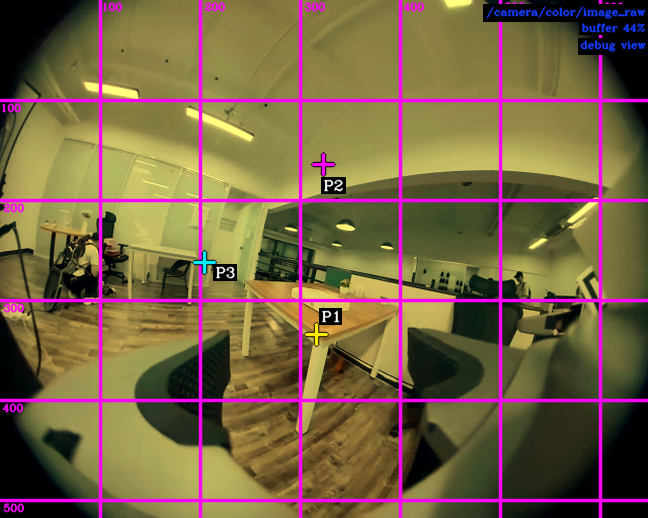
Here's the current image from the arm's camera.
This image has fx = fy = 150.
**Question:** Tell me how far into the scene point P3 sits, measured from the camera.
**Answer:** ~284 cm

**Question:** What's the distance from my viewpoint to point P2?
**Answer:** ~254 cm

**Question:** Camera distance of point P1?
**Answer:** ~59 cm

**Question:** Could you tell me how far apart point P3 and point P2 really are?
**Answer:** ~319 cm

